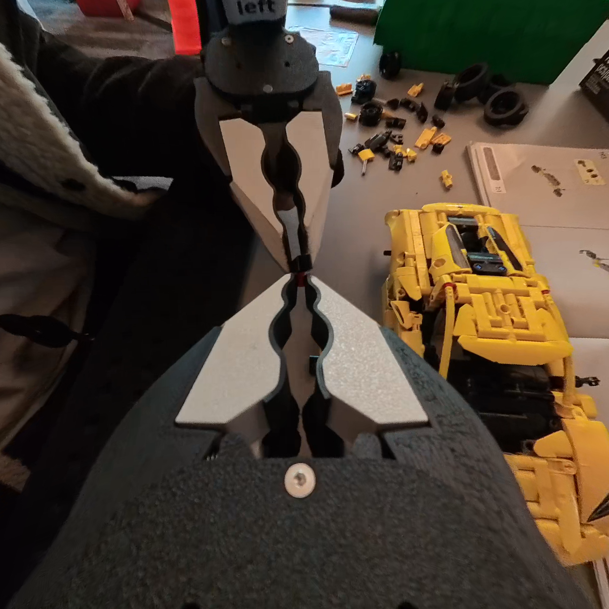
Taking point x=352, y=393 as the closer one, how much farther is point x=188, y=344?
[a] 2.7 inches
[b] 5.4 inches
b
Taking point x=531, y=487 as the closer one, how much farther is point x=595, y=142?
[a] 10.8 inches
[b] 7.4 inches
b
Taking point x=401, y=256 as the closer one, how much farther is point x=405, y=127?
[a] 3.0 inches
[b] 5.5 inches
b
What's the distance to point x=324, y=411 from the camera position?
[a] 11.9 inches
[b] 1.4 inches
[c] 2.9 inches
[d] 5.8 inches
c
